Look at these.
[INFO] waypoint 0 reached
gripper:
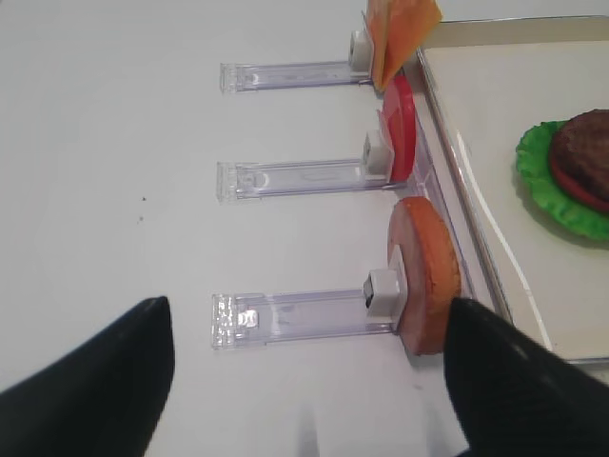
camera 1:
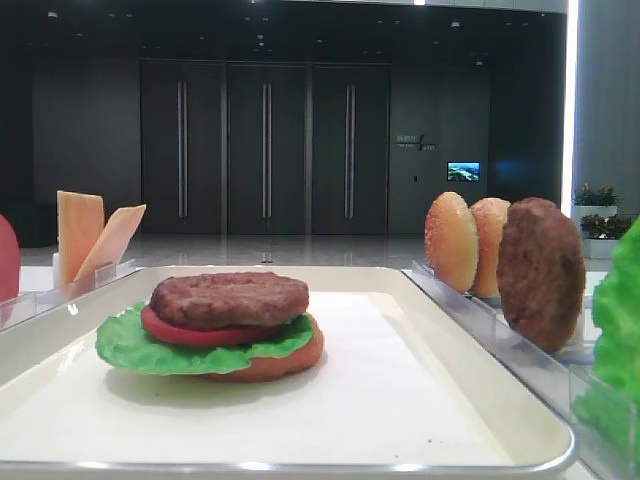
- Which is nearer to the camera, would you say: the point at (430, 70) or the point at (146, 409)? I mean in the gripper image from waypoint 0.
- the point at (146, 409)
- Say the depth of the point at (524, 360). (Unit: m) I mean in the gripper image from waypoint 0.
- around 0.088 meters
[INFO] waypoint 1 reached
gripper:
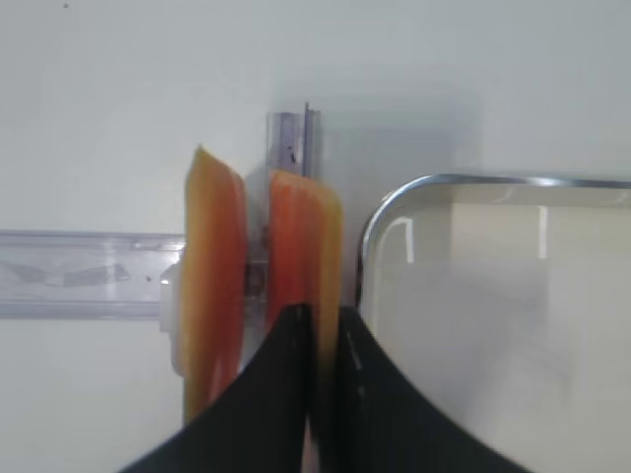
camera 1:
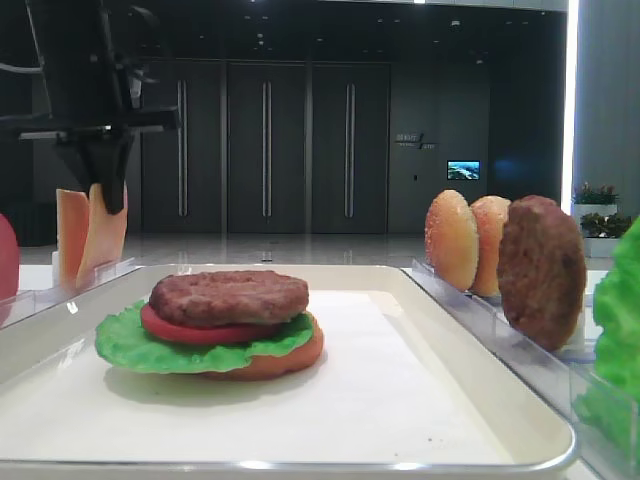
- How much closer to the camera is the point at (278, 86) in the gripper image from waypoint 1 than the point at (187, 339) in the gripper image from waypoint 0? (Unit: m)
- 0.130 meters
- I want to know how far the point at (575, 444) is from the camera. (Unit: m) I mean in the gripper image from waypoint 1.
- around 0.212 meters
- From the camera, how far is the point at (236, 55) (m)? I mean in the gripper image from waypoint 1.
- around 0.190 meters
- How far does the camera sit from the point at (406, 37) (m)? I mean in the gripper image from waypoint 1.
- around 0.193 meters
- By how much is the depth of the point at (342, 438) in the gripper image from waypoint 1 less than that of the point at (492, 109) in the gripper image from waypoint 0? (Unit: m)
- 0.362 meters
